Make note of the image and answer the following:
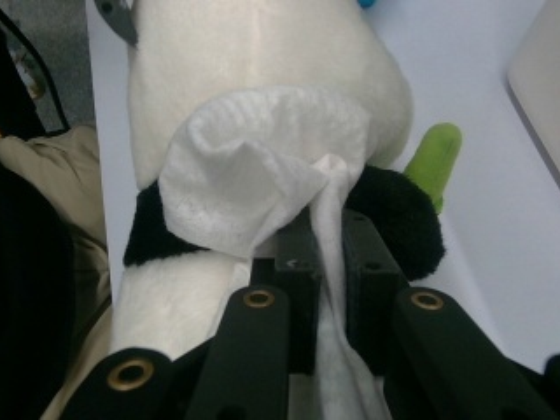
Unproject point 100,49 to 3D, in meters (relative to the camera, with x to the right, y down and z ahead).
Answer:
(-0.152, -0.136, 0.321)

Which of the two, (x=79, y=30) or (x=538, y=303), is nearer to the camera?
(x=538, y=303)

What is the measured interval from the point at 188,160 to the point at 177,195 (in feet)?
0.035

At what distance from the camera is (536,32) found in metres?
0.256

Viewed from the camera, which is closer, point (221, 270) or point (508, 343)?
point (221, 270)

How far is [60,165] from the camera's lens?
37.4 cm

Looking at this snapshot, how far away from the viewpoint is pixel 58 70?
1207mm

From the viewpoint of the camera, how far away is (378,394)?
7.5 centimetres

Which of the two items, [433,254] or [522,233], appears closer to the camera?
[433,254]

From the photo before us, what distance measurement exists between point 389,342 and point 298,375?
0.065ft

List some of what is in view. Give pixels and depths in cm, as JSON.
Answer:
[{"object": "white wet wipe", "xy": [261, 175], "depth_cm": 9.4}]

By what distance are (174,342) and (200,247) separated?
27 millimetres

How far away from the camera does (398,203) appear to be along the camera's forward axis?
133 mm

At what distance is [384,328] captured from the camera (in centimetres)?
7.6

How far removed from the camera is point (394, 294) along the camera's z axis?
0.246 feet

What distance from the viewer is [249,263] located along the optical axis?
0.100m

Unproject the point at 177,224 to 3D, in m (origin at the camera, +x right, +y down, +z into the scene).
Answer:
(-0.028, 0.004, 0.105)

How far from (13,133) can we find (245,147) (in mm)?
601
